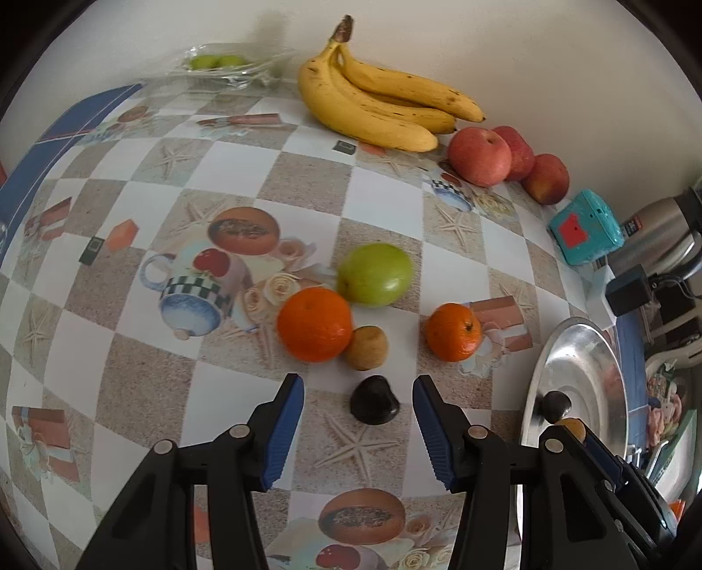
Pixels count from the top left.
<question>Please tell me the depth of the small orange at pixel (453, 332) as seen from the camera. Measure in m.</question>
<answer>Roughly 0.152 m</answer>
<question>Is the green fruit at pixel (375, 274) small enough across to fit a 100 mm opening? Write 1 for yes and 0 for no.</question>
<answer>1</answer>
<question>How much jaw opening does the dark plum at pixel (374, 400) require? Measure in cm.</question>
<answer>Roughly 2.5 cm</answer>
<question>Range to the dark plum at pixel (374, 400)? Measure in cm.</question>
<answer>Roughly 13.4 cm</answer>
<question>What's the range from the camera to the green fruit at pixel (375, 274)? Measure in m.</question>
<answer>Roughly 0.147 m</answer>
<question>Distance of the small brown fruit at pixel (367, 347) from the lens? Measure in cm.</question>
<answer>Roughly 14.2 cm</answer>
